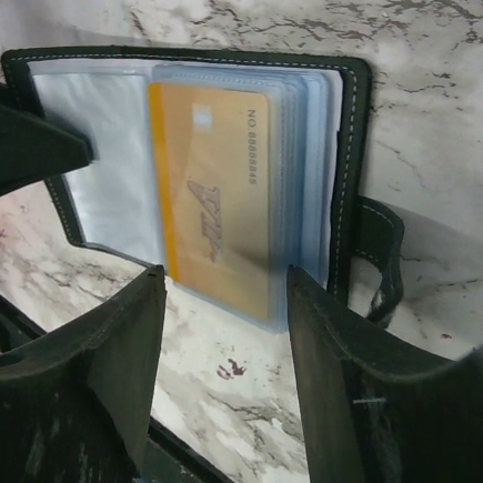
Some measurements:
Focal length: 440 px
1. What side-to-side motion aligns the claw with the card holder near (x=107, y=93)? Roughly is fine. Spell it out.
five centimetres to the left
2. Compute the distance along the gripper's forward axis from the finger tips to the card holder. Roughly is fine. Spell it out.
seven centimetres
